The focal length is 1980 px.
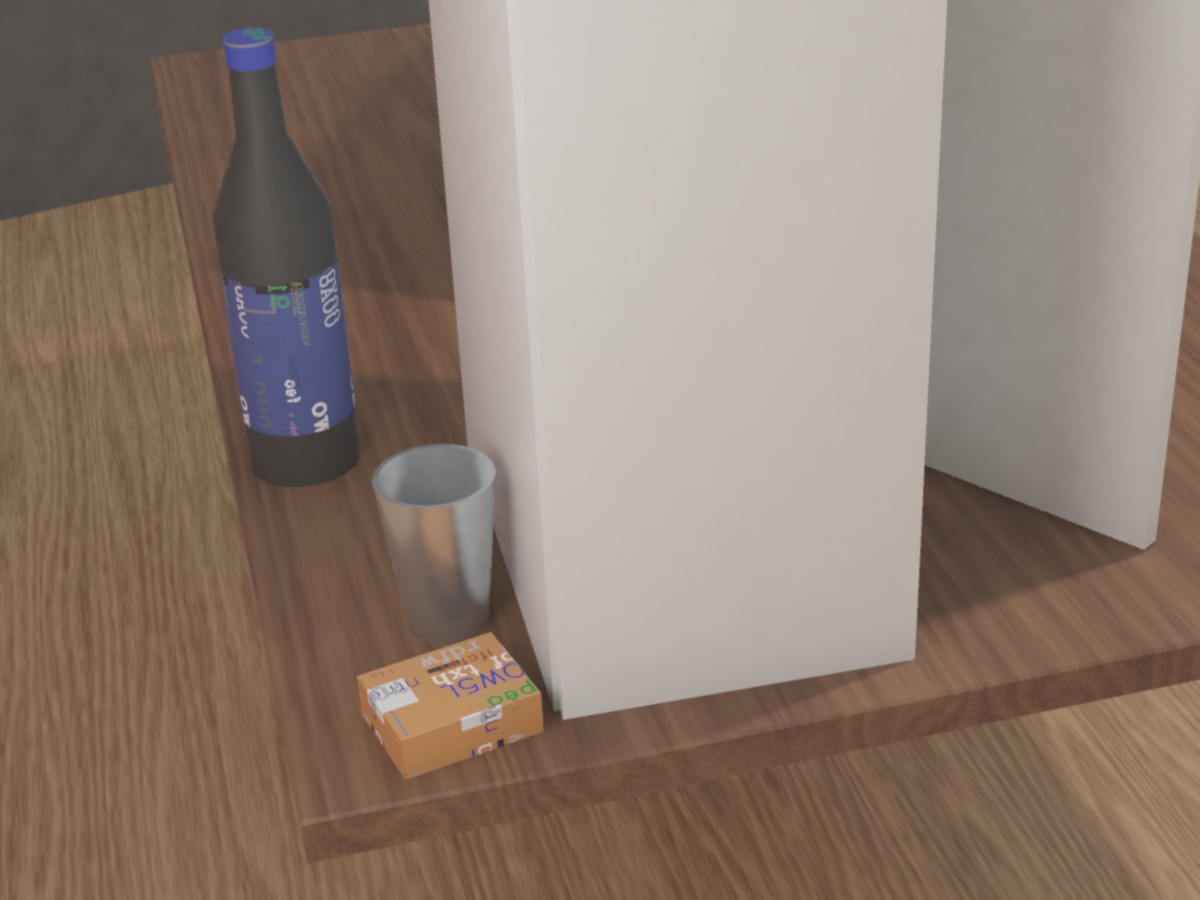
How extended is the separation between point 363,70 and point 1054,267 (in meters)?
1.038

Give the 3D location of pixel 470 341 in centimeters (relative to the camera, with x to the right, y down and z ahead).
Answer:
(-8.2, -6.9, 125.3)

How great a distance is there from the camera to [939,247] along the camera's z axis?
1234 millimetres

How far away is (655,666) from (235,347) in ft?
1.255

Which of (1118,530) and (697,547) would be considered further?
(1118,530)

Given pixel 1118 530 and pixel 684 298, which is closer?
pixel 684 298

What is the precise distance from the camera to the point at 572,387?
3.282 ft

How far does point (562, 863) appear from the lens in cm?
195.2

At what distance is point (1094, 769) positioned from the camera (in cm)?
204.0

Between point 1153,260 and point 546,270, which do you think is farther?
point 1153,260

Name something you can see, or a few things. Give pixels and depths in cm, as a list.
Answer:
- cup (439, 537): 112.2 cm

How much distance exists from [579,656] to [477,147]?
284 millimetres

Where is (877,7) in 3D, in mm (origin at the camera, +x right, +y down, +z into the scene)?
(131, -209, 935)

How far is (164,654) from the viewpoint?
7.482 ft

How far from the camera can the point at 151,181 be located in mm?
3477

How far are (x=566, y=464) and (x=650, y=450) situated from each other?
0.045 m

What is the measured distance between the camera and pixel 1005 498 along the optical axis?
128.2 centimetres

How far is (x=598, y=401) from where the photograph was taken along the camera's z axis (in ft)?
3.307
